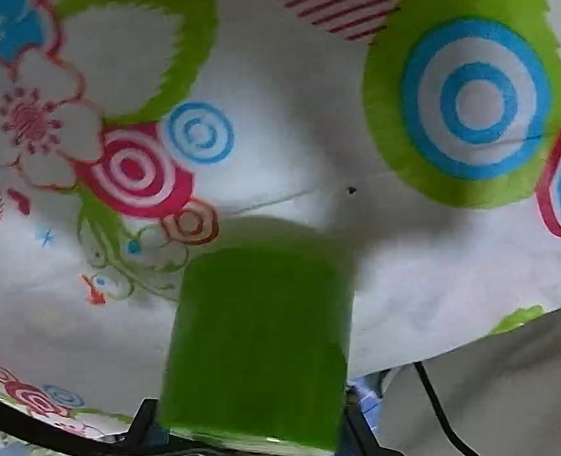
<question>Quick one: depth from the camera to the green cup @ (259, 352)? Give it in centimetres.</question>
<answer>Roughly 8.0 centimetres</answer>
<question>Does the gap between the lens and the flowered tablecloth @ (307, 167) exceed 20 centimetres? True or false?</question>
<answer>False</answer>
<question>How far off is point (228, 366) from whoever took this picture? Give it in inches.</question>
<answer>Roughly 3.1 inches</answer>
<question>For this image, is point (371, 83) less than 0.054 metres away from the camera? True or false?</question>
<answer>False</answer>
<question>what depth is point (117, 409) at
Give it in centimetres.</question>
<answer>Roughly 20.7 centimetres</answer>
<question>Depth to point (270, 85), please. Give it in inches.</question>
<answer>Roughly 3.2 inches</answer>
